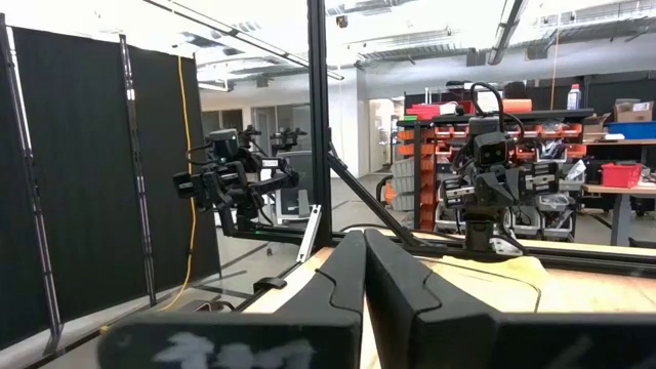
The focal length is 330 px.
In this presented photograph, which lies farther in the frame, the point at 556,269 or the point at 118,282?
the point at 118,282

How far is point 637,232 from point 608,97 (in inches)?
56.59

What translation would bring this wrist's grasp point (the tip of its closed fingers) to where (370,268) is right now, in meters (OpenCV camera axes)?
(0.000, 0.002, -0.025)

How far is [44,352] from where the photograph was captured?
69.88 inches

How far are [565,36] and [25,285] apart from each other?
18.102 feet

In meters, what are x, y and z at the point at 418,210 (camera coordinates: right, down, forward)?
(0.703, 0.194, 2.617)

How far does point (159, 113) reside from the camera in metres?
2.264

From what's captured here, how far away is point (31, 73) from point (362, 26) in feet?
12.041

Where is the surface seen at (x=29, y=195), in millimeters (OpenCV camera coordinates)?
(-1584, 49, 1730)

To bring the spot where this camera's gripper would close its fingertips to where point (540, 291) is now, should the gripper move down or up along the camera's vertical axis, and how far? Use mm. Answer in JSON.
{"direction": "down", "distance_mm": 153}

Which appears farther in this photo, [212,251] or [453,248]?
[212,251]

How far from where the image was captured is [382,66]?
15.963ft

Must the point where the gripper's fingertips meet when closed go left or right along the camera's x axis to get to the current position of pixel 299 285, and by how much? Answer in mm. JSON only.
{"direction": "left", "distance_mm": 65}

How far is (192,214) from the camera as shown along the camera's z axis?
8.282 ft

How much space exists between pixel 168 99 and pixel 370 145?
3174mm

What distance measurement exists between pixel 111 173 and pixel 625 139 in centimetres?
417.4

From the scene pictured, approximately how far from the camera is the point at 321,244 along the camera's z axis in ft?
2.683

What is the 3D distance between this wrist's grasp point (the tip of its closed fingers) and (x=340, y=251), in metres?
0.025

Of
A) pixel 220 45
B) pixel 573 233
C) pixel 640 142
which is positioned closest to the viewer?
pixel 573 233

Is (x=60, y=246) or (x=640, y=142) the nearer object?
(x=60, y=246)

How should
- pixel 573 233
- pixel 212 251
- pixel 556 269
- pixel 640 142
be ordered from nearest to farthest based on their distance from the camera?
pixel 556 269
pixel 573 233
pixel 212 251
pixel 640 142

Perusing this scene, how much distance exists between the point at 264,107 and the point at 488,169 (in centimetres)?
487.4

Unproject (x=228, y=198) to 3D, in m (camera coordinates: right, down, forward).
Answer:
(-0.233, 0.028, 0.760)

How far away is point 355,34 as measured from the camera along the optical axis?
4.482 meters

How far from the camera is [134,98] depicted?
2.124 m

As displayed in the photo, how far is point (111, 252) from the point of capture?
2.062 meters

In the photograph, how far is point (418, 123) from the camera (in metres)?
2.475
